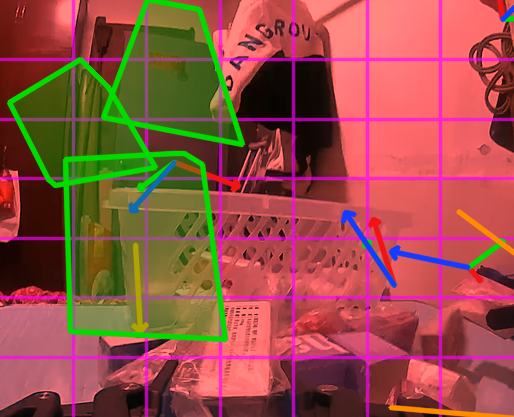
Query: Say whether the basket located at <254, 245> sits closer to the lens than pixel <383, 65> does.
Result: yes
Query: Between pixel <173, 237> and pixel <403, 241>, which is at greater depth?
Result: pixel <403, 241>
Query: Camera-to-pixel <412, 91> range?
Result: 1088 mm
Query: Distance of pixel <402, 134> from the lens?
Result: 1132 mm
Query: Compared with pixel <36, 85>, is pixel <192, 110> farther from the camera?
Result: yes
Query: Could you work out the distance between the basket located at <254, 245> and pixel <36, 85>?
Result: 2309 mm
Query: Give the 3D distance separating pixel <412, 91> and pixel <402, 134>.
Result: 139 mm
